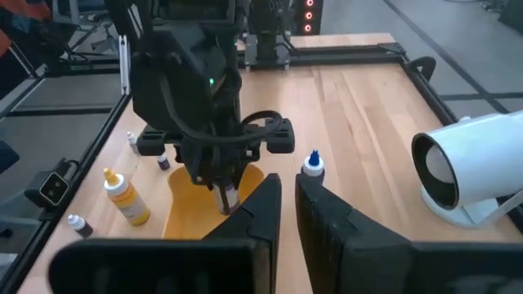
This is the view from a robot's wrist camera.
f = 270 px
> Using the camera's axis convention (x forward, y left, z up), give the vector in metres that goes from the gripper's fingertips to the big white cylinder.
(0.204, -0.240, 0.014)
